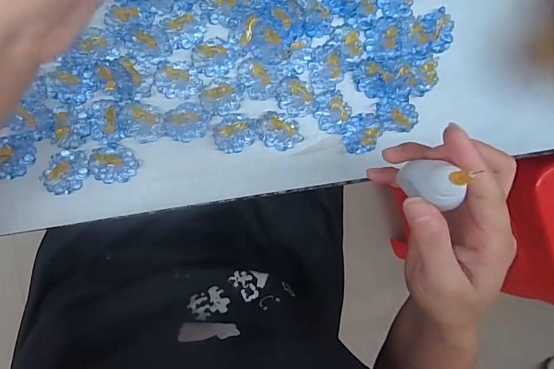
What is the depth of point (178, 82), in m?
0.277
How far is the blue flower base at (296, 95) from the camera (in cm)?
29.0
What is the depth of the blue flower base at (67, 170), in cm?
27.3
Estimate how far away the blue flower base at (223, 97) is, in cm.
28.3
